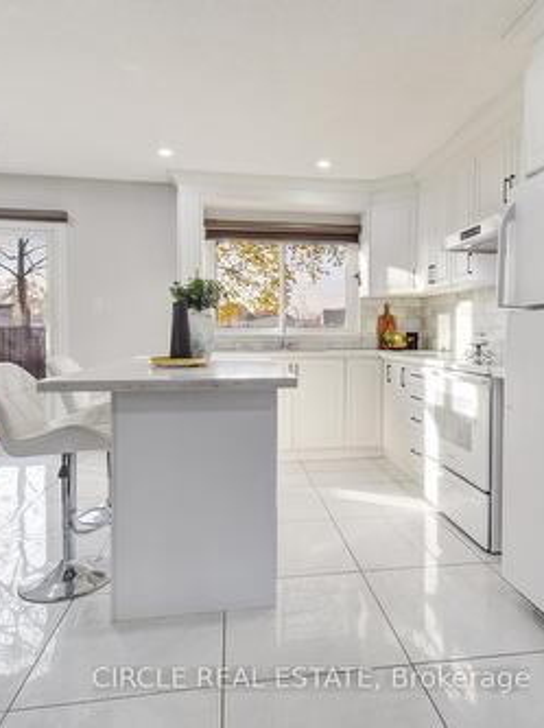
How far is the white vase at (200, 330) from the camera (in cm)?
253.7
